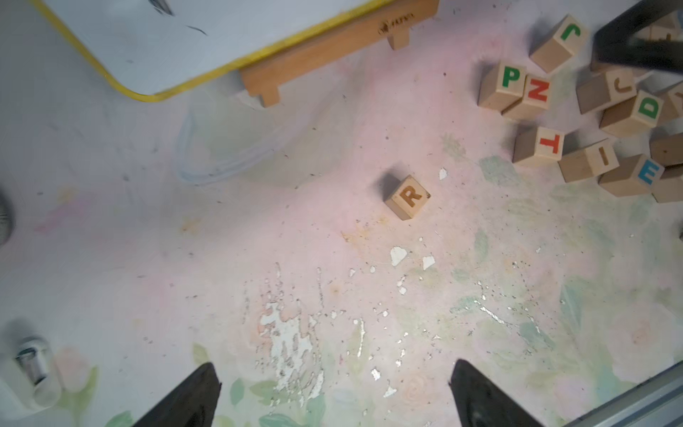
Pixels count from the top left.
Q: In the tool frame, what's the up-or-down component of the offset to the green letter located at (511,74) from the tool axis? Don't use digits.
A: Up by eleven centimetres.
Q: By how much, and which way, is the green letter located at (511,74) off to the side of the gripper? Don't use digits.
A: Right by eighteen centimetres.
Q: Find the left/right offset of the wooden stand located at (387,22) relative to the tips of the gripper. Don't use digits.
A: Right by five centimetres.
